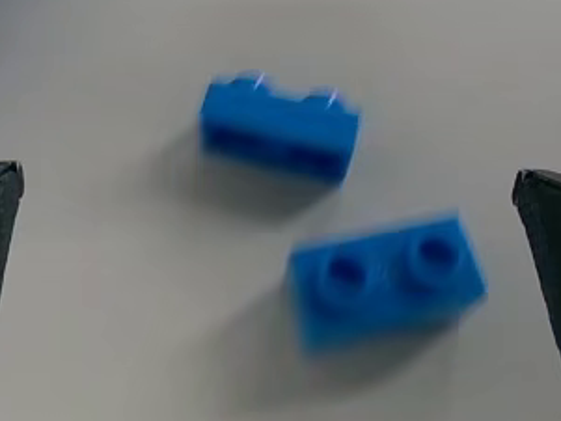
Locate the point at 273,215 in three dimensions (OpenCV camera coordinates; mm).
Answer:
(-2, 1, 151)

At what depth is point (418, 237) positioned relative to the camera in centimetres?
13.5

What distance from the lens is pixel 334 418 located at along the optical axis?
13.5cm

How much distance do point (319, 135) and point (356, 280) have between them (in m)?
0.031

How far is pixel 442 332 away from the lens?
0.140 metres

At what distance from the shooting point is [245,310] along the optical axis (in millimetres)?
143

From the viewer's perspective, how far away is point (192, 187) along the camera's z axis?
0.503 ft

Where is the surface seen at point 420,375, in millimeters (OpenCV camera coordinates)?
(25, 29, 136)

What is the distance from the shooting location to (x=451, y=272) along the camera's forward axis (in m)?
0.133

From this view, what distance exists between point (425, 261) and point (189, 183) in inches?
2.00

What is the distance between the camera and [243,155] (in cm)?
15.7

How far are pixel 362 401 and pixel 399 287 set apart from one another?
21 millimetres

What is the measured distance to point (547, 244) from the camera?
0.098 m

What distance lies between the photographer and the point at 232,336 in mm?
141

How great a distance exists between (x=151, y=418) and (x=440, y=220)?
0.063 m

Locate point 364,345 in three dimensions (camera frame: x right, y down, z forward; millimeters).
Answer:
(15, 25, 141)

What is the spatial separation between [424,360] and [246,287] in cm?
3.5
